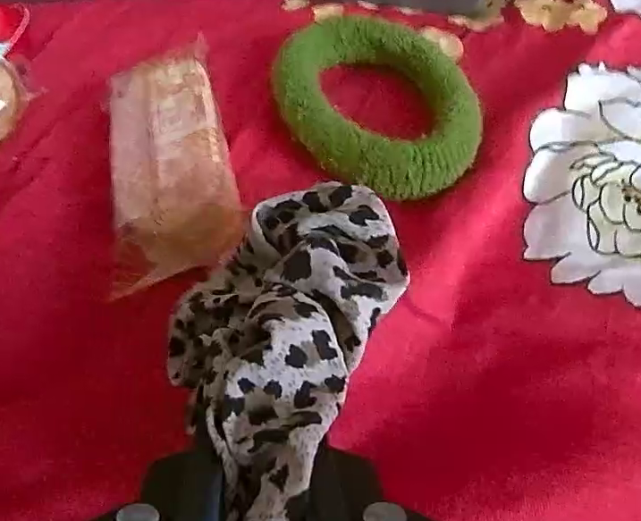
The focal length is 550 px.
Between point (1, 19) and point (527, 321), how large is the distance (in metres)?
0.287

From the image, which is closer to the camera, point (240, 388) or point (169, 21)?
point (240, 388)

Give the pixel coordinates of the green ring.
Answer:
(376, 110)

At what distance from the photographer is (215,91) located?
207mm

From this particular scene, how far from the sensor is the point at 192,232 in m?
0.160

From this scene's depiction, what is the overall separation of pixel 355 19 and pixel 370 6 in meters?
0.033

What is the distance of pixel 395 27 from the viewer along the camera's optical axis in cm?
20.2

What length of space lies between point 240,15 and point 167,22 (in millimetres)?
36

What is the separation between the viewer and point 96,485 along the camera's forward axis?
136mm

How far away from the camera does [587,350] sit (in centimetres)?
14.0

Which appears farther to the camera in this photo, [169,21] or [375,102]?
[169,21]

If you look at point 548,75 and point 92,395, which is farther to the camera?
point 548,75

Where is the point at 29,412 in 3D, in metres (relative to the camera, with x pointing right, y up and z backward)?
(-0.089, -0.047, -0.148)

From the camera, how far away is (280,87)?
0.194m

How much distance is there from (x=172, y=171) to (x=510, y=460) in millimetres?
129

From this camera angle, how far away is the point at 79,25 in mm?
251

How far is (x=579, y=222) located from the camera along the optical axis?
0.162 m

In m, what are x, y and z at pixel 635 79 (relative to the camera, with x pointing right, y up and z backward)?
(0.127, 0.071, -0.186)

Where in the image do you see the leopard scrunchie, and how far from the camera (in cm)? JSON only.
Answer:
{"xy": [287, 306], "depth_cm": 10.6}
